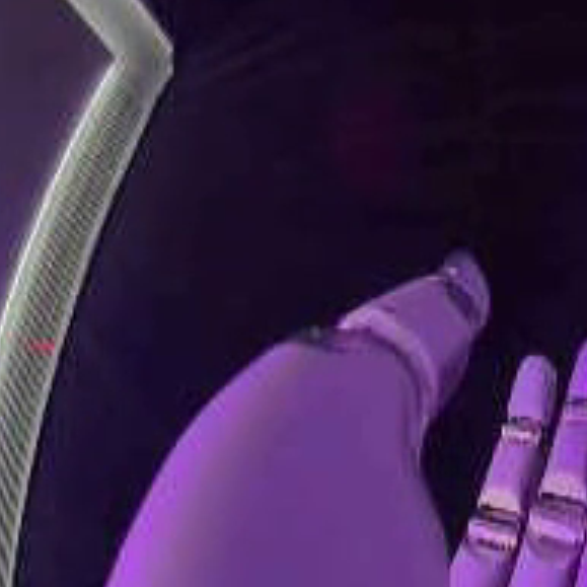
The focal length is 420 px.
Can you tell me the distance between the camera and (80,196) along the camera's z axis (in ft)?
4.41

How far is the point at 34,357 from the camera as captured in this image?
3.809ft

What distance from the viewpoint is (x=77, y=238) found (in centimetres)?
130.6

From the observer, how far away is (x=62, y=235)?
4.221 feet

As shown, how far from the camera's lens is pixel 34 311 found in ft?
3.91
